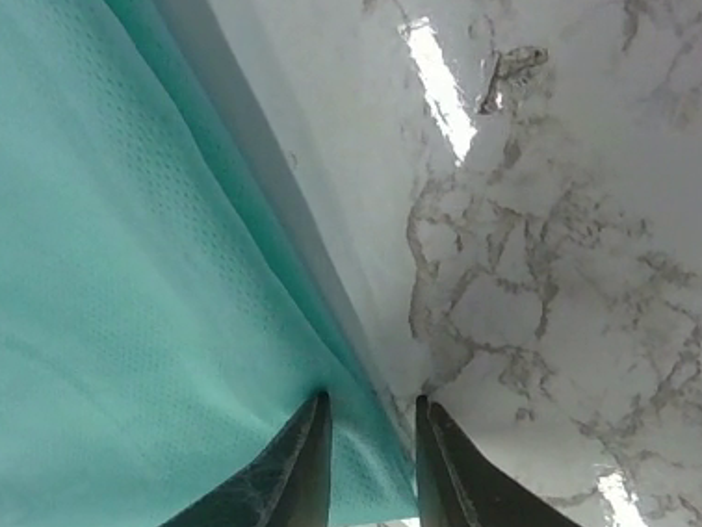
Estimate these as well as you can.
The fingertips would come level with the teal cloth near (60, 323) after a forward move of 2.5 centimetres.
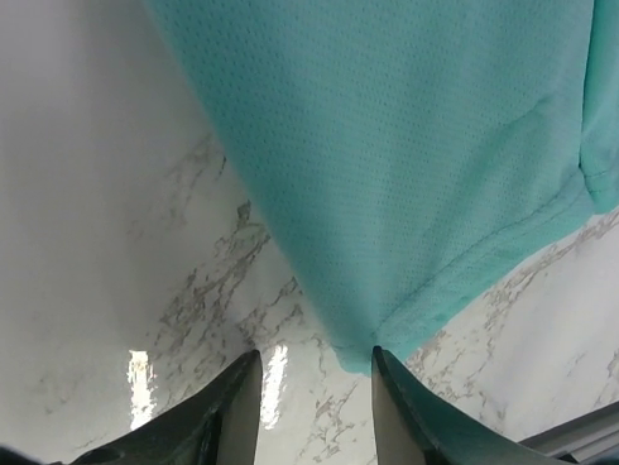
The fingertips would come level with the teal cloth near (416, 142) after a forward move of 2.9 centimetres.
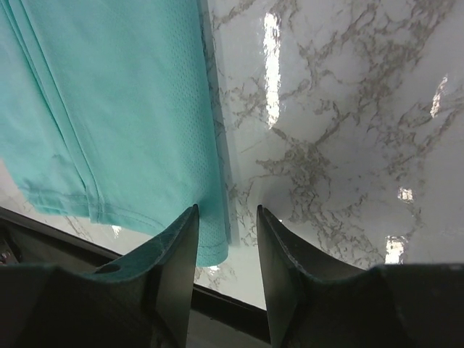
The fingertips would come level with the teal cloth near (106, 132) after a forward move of 5.3 centimetres.
